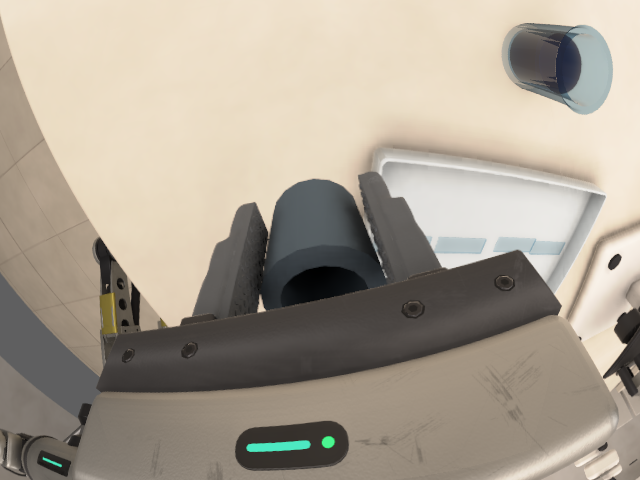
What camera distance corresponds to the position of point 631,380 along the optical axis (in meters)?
0.307

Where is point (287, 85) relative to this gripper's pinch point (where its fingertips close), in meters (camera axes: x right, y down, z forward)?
(-0.026, -0.129, 0.117)

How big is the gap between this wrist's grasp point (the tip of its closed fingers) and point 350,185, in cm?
19.1

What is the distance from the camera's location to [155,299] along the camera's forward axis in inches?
16.79

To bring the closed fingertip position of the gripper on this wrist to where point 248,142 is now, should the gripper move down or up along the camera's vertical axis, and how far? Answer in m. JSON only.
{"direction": "up", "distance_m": 0.082}

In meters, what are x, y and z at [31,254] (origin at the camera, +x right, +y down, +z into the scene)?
(-1.747, 0.088, 1.304)

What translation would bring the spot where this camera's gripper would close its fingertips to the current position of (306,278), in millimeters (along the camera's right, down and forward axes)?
(-2, 37, 5)

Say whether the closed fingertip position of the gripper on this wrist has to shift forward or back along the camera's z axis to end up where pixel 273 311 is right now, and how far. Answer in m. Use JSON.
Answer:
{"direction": "back", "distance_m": 0.083}

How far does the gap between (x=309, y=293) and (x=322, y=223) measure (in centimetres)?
4.3

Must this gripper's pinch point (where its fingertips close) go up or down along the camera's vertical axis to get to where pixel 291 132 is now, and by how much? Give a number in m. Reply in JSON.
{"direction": "up", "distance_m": 0.090}

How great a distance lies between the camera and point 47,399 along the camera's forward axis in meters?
2.624

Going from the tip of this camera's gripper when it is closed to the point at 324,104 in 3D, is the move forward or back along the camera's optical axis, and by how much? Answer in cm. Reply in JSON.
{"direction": "forward", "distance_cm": 12.9}

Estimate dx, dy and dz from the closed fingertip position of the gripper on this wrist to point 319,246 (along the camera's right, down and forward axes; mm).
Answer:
(4, 20, -43)

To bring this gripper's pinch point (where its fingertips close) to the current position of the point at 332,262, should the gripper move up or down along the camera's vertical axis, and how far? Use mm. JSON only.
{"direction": "down", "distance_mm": 25}

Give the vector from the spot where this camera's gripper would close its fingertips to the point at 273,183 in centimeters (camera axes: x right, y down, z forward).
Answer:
(-4.6, -4.4, 17.7)

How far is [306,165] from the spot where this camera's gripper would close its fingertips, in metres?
0.177

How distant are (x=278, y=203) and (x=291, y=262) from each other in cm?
5.6

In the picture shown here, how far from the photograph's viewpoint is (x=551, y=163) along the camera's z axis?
31.9 centimetres

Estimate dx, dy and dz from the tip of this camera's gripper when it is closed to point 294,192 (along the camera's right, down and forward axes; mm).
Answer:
(-8, -6, 0)

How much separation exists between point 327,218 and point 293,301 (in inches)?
1.62
